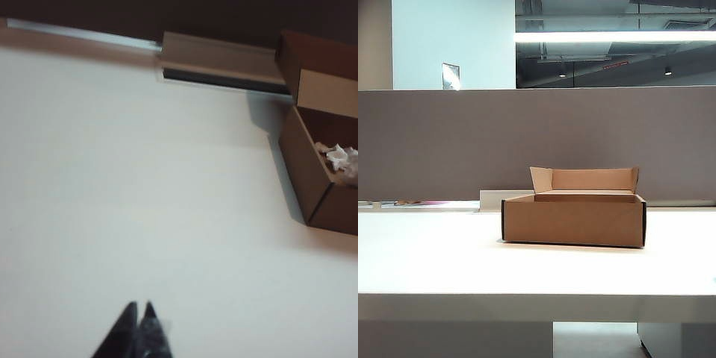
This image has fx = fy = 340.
depth of point (336, 126) (metres): 0.511
depth to point (63, 16) (metres): 0.662
point (109, 289) depth (from camera) (metres): 0.276
point (211, 212) depth value (metres): 0.372
